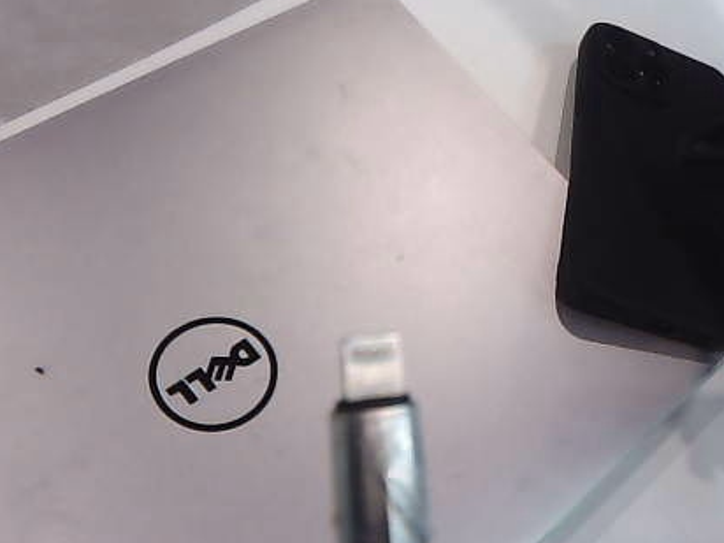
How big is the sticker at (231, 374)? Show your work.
Real size ≈ 4.0 cm
Opposite edges: (148, 374), (276, 374)
Size in the image = 276 - 148 = 128 px
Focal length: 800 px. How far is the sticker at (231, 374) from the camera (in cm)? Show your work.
Depth = focal length × real size / size in the image = 800 × 4.0 / 128 = 25.0 cm
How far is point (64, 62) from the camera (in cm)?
110.3
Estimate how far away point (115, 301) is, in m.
0.27
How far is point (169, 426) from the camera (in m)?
0.26
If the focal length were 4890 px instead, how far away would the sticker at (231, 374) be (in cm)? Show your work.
Depth = focal length × real size / size in the image = 4890 × 4.0 / 128 = 152.8 cm
